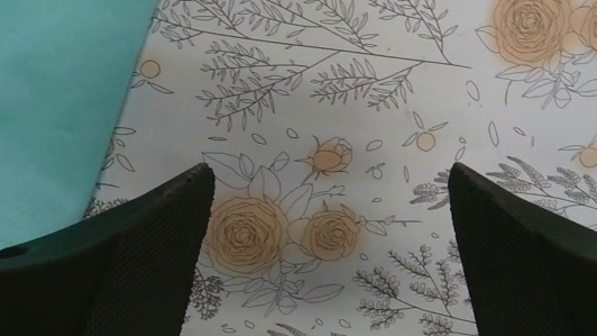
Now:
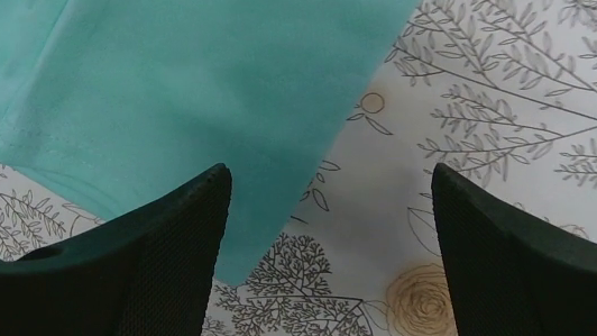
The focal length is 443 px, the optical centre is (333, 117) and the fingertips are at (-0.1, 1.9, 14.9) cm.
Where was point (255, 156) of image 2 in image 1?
[50, 133]
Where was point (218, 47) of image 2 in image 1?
out of view
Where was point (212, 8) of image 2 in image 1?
out of view
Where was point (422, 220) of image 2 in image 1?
[217, 161]
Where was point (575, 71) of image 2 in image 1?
[303, 14]
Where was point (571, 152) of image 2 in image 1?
[319, 78]
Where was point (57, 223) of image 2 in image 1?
out of view
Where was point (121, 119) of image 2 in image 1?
out of view
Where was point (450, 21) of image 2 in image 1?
out of view
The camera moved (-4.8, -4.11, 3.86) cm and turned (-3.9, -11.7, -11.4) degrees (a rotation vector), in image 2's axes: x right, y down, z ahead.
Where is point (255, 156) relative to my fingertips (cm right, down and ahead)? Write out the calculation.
Same point in image 1: (50, 133)
Lens distortion: small
Without the rotation = (50, 133) rotated by (3.9, 11.7, 11.4) degrees = (168, 60)
Parallax in y = 60 - 156 = -96 px
Pixels from centre = 60 - 117 = -57 px
Depth = (focal length · move down - pixels from centre · move ahead) / parallax = (443 · (-4.11) - (-57) · 3.86) / (-96) = (-1820.73 - (-220.02)) / (-96) = -1600.71 / (-96) = 16.7 cm
Right of the camera = (x - centre x) · depth / focal length = (255 - 333) · 16.7 / 443 = -2.9 cm
Down from the camera = (y - centre y) · depth / focal length = (156 - 117) · 16.7 / 443 = 1.5 cm
From the fingertips = (right, down, depth) - fingertips = (-2.9, 1.5, 16.7) - (-0.1, 1.9, 14.9) = (-2.8, -0.4, 1.8) cm
Between the fingers? maybe
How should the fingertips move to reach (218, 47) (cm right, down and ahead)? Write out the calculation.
Same point in image 1: out of view, so can't triangulate
Estimated depth ≈ 16.7 cm
Right of the camera = (x - centre x) · depth / focal length = (218 - 333) · 16.7 / 443 = -4.3 cm
Down from the camera = (y - centre y) · depth / focal length = (47 - 117) · 16.7 / 443 = -2.6 cm
From the fingertips = (right, down, depth) - fingertips = (-4.3, -2.6, 16.7) - (-0.1, 1.9, 14.9) = (-4.2, -4.5, 1.8) cm
Between the fingers? no
